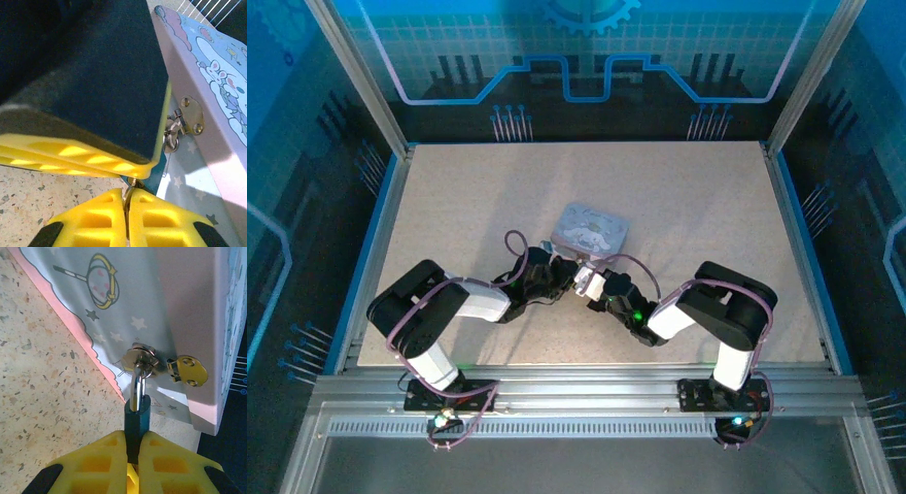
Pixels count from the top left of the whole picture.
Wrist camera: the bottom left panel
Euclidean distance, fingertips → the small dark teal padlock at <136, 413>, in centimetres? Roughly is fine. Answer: Approximately 2 centimetres.
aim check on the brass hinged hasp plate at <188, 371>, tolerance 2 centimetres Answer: No.
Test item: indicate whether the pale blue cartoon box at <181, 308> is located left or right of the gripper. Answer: Right.
